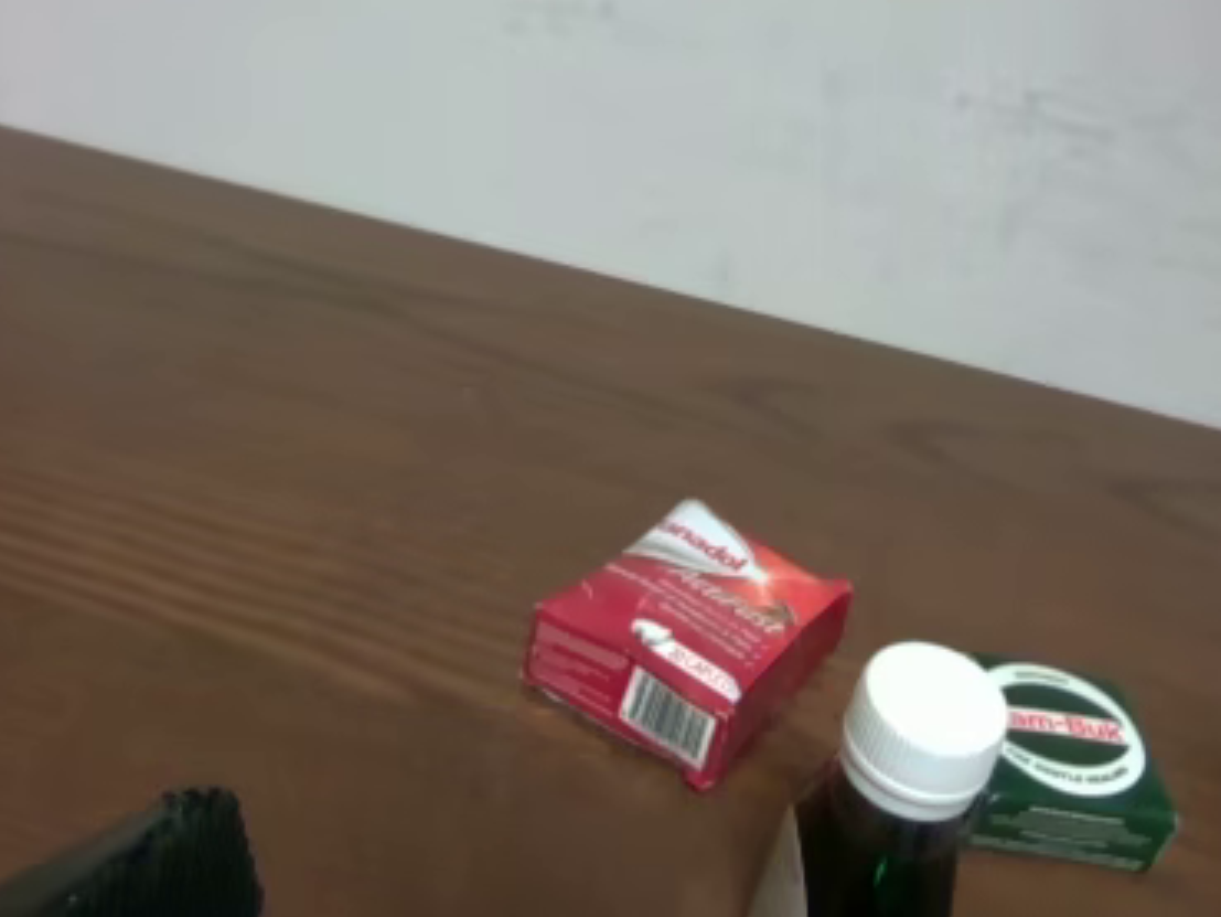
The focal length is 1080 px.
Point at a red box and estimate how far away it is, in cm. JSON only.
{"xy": [679, 640], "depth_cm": 31.8}
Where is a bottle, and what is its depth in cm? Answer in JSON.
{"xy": [848, 905], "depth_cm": 21.6}
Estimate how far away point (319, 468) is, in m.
0.414
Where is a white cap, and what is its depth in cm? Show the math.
Position in the image: (931, 706)
Endpoints: (884, 809), (959, 658)
Apparent span = sqrt((959 - 884)^2 + (809 - 658)^2) = 169 px
Real span: about 3.4 cm
Distance = focal length * real span / apparent span = 1080 * 3.4 / 169 = 21.7 cm
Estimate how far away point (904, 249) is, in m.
0.592
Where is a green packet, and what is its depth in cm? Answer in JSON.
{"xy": [1077, 806], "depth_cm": 31.4}
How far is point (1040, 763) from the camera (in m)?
0.321
